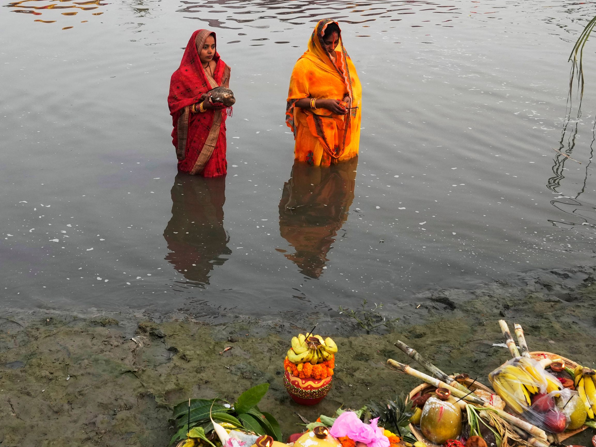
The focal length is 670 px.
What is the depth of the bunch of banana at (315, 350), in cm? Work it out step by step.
Edge pixels: (289, 348), (337, 350)
Physical size ≈ 26.3 cm
Size in pixels = √((337 − 289)² + (350 − 348)²) = 48 px
Distance from the camera = focal length × physical size ÷ size in pixels = 670 × 26.3 ÷ 48 = 367.1 cm
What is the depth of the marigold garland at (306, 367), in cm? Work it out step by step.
Edge pixels: (284, 367), (335, 365)
Physical size ≈ 28.0 cm
Size in pixels = √((335 − 284)² + (367 − 365)²) = 51 px
Distance from the camera = focal length × physical size ÷ size in pixels = 670 × 28.0 ÷ 51 = 367.8 cm
